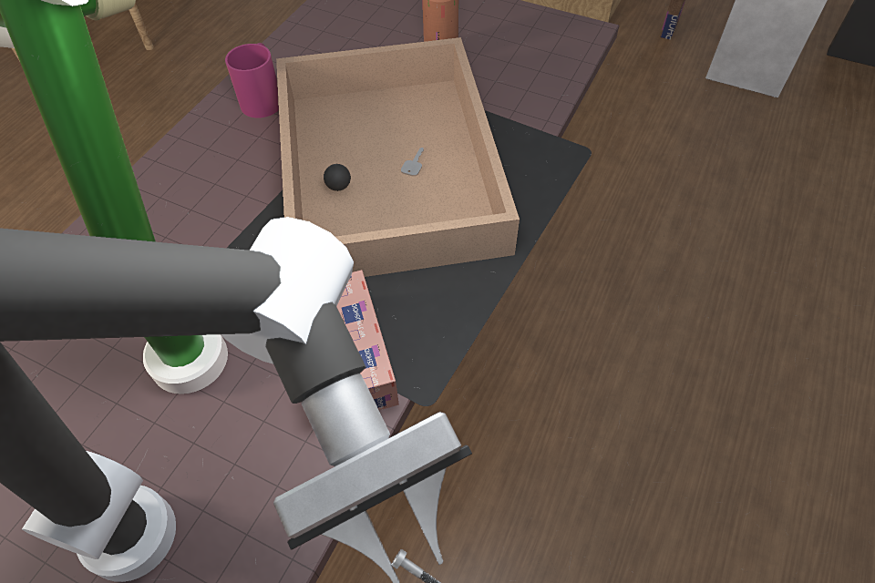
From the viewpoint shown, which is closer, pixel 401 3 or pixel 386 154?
pixel 386 154

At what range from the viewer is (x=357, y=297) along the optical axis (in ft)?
2.61

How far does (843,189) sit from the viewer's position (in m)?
1.89

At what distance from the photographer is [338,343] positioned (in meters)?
0.42

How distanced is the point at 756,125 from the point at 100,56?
2214 mm

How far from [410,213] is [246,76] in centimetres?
34.3

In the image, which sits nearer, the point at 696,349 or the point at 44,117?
the point at 44,117

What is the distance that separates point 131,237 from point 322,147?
1.515ft

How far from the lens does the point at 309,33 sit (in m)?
1.22

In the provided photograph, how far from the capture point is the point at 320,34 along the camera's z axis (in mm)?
1213

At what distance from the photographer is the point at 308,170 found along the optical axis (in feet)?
3.30

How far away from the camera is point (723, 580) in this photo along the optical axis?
1297 mm

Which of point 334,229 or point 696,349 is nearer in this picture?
point 334,229

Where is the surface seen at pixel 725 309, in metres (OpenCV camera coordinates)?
(0.727, 0.045, 1.662)

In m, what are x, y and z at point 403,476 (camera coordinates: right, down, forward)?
(-0.021, 0.113, 0.401)

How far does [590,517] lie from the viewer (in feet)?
4.50

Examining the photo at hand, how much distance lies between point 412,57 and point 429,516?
84.3cm
